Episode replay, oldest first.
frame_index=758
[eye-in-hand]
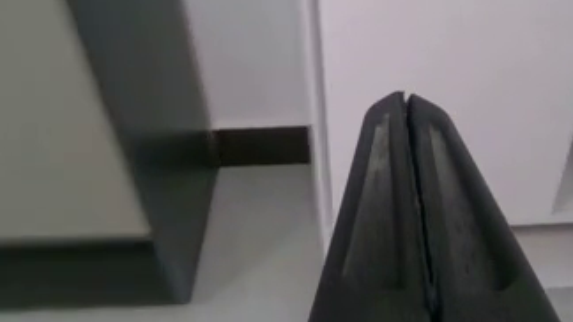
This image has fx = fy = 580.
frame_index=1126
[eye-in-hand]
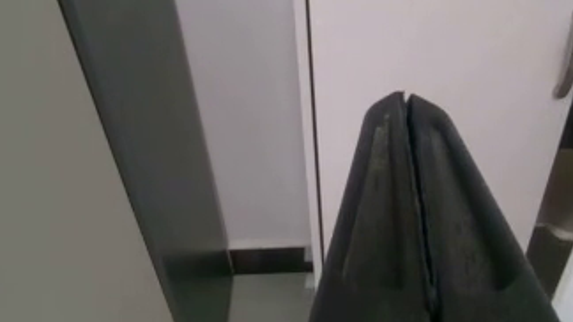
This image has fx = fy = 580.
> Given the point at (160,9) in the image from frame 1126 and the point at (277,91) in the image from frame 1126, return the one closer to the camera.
The point at (160,9) in the image from frame 1126.
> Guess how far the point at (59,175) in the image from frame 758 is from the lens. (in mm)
575 millimetres.
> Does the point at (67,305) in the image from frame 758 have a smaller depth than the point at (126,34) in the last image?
No.
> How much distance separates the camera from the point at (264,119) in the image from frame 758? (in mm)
828 millimetres.
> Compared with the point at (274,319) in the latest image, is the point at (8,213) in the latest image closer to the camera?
Yes.
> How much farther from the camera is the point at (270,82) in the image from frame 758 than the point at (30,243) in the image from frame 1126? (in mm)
137 millimetres.
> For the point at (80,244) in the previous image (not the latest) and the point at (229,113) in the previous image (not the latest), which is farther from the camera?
The point at (229,113) in the previous image (not the latest).
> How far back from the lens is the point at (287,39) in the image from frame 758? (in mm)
742 millimetres.
